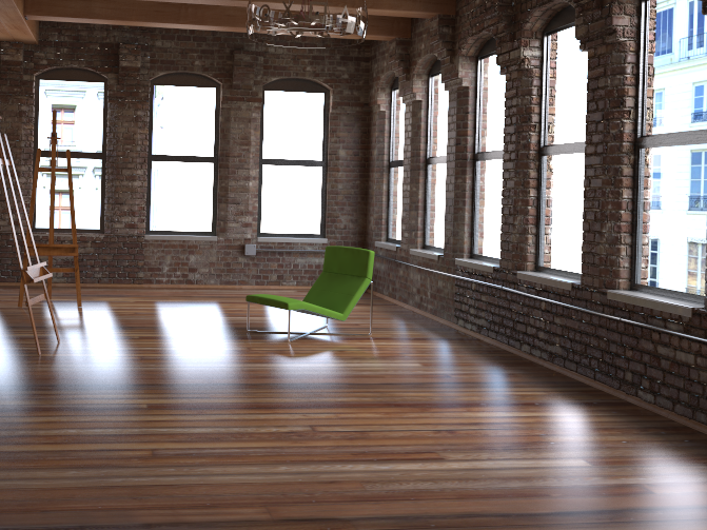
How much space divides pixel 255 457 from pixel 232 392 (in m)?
1.46

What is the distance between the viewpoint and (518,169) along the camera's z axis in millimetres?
8018

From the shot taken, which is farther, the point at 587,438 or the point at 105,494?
the point at 587,438

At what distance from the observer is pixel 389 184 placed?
40.0 ft

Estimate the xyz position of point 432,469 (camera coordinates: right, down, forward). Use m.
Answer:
(0.37, 0.96, 4.53)

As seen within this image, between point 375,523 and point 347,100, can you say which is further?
point 347,100

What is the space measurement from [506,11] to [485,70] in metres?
1.30

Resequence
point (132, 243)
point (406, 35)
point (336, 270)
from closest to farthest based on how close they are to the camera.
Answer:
point (336, 270)
point (406, 35)
point (132, 243)

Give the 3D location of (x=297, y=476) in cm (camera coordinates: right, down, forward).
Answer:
(-26, 96, 430)

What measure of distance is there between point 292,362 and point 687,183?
3.05 m

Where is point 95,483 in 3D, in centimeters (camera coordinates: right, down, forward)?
(-112, 95, 405)

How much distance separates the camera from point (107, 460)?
438cm

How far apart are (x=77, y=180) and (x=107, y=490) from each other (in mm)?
8587

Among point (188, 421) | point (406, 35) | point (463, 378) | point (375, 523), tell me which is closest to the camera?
point (375, 523)

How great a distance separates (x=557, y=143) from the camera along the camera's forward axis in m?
7.68

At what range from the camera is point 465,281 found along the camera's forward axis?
30.0ft

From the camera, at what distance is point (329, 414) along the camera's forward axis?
552 cm

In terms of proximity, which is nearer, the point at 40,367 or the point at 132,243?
the point at 40,367

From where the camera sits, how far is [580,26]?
22.4 feet

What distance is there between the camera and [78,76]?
11784mm

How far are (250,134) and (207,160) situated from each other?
2.22 ft

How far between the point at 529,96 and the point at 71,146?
650cm

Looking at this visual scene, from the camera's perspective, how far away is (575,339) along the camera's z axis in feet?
23.0
